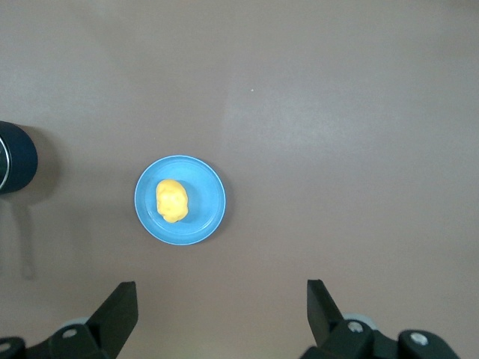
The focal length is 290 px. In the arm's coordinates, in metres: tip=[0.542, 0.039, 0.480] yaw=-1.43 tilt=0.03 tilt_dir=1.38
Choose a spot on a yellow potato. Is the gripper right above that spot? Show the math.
Yellow potato: at (172, 197)
Going straight down, the gripper lands at: (241, 185)
Offset right in the image ≈ -0.138 m
Offset up in the image ≈ -0.019 m
Image right, in the arm's axes = (cos(yaw), sin(yaw)) = (cos(-1.43), sin(-1.43)) = (0.140, -0.990)
Image up, in the arm's axes = (-sin(yaw), cos(yaw)) = (0.990, 0.140)
Move = offset right × image right + offset up × image up = -0.138 × (0.140, -0.990) + (-0.019) × (0.990, 0.140) = (-0.038, 0.134) m
Target = tip + move = (0.542, 0.039) + (-0.038, 0.134) = (0.504, 0.173) m
Distance to move = √((-0.038)² + 0.134²) = 0.139 m
Lined up (within 0.02 m)? 0.139 ≥ 0.02, so no
